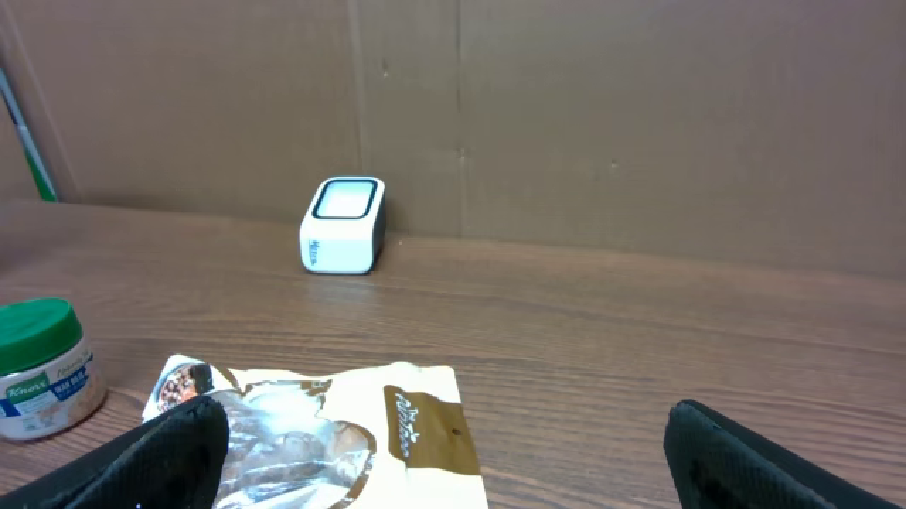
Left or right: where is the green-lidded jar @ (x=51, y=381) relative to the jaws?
Left

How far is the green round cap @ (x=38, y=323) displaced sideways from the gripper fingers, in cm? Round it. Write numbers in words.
Left: twenty-nine centimetres

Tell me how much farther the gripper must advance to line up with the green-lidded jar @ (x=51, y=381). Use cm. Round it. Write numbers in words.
Eighteen centimetres

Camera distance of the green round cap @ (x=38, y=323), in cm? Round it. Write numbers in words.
Thirty-two centimetres

